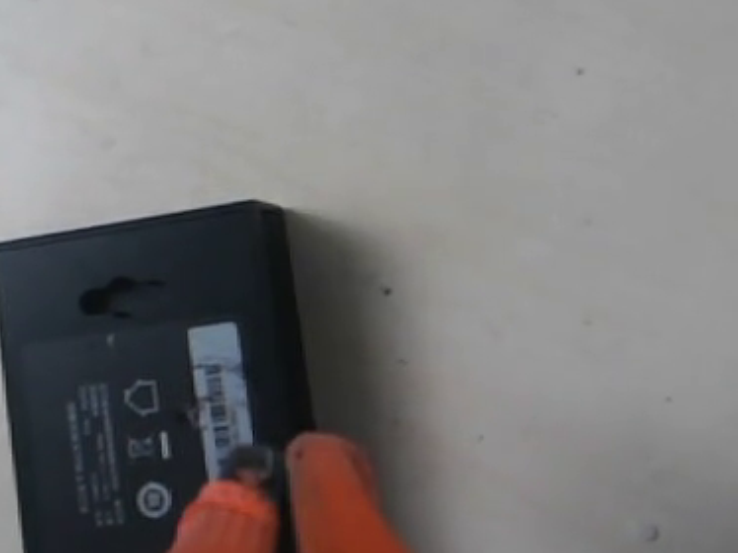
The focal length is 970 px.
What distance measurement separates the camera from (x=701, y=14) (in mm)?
179

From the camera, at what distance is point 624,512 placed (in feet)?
0.594

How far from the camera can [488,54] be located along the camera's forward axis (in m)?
0.185

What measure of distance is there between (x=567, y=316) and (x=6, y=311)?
103 millimetres

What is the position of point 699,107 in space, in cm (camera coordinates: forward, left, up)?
(17.9, -5.9, 3.0)

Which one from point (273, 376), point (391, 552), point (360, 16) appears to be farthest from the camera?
point (360, 16)

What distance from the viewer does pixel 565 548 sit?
7.19 inches

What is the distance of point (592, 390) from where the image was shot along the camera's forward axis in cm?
18.2

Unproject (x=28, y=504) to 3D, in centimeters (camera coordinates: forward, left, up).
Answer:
(17.3, 6.1, -4.1)

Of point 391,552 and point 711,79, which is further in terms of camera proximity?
point 711,79

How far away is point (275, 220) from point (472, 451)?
5.7cm

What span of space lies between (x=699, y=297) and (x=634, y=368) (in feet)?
0.056

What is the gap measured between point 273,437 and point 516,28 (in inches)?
3.45

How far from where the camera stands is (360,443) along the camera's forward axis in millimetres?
188

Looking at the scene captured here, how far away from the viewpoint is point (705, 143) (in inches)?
7.06

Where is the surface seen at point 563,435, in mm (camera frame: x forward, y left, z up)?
(183, -35, -29)

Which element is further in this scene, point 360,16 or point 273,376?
point 360,16

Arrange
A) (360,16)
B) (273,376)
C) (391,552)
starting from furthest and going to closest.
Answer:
(360,16) → (273,376) → (391,552)

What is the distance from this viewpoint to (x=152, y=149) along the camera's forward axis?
0.637 feet

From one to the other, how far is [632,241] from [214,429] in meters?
0.082

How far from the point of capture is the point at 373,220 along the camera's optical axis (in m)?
0.188

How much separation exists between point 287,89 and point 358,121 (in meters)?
0.016

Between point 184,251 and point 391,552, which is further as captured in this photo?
point 184,251
